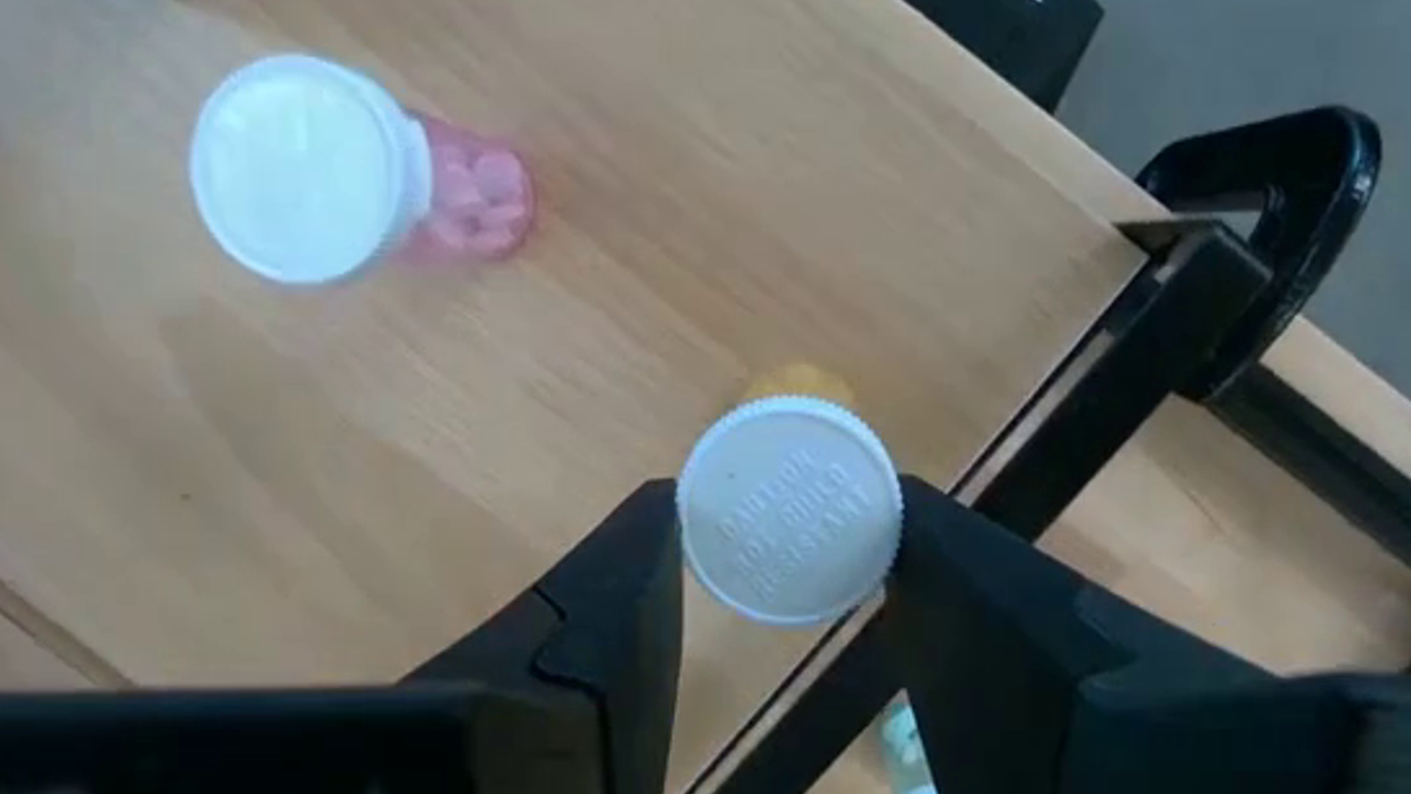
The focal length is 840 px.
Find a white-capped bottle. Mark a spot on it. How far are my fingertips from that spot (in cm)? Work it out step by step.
Where the fingertips would meet: pixel (794, 512), depth ≈ 10.9 cm
White-capped bottle: pixel (792, 510), depth ≈ 9.9 cm
Forward = object depth − fingertip depth = 9.9 − 10.9 = -1.0 cm
Right of the fingertips ≈ -0.1 cm
Down from the fingertips ≈ -0.2 cm
Distance = √(forward² + right² + down²) = √((-1.0)² + (-0.1)² + (-0.2)²) = 1.0 cm
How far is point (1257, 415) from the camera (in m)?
0.282
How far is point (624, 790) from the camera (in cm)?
6.7
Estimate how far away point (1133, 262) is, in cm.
15.1
